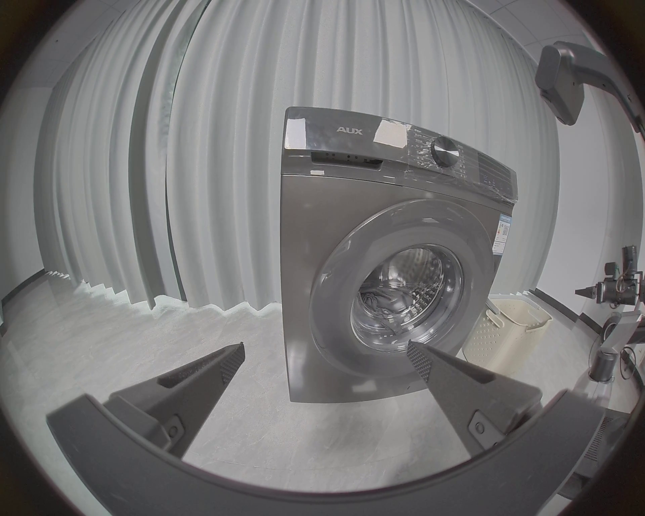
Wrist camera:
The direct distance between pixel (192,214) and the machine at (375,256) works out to 96.8 cm.
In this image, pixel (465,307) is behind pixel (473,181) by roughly 13.3 cm.
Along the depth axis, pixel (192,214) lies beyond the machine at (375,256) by 48.9 cm.
